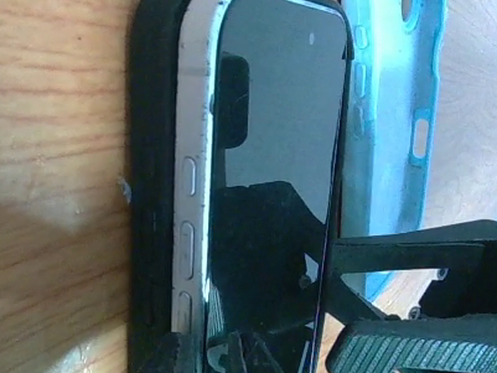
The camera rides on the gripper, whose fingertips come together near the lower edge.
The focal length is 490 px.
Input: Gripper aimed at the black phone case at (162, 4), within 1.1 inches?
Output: no
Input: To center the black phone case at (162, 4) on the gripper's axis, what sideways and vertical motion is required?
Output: left by 0.9 centimetres, up by 6.4 centimetres
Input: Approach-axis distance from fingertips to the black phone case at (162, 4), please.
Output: 2.1 centimetres
